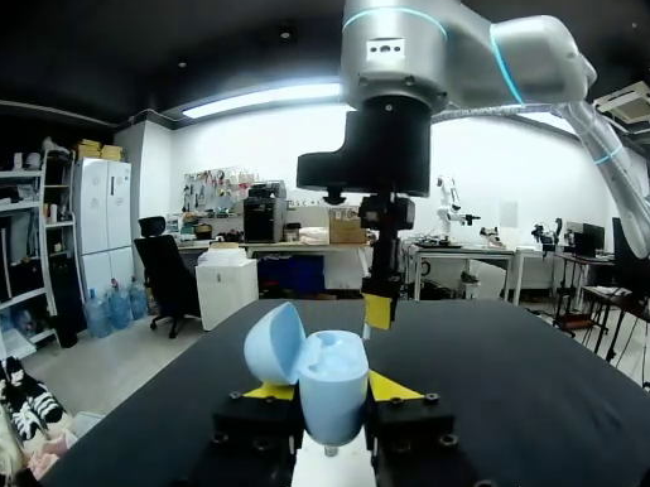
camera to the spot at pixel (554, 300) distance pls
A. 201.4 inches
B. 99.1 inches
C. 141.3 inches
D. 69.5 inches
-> B
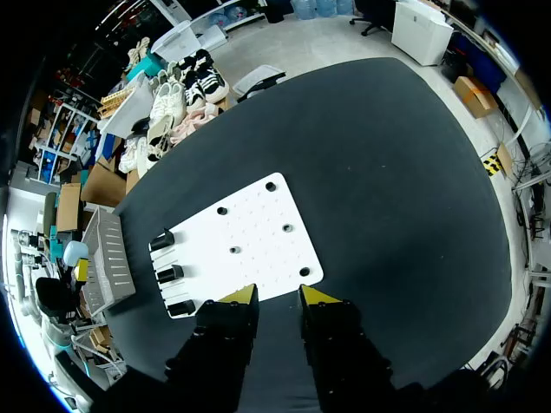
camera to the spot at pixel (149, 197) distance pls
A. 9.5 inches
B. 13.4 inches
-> B
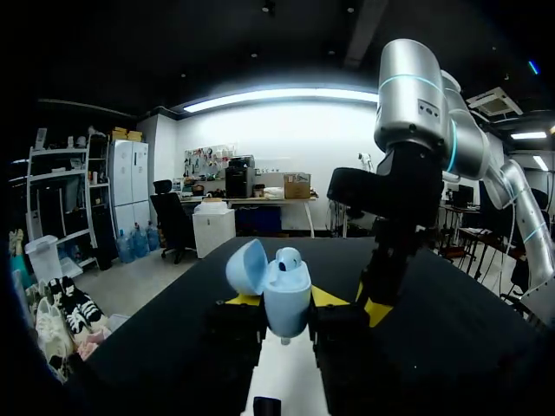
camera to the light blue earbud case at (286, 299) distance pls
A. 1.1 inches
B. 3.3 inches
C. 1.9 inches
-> B
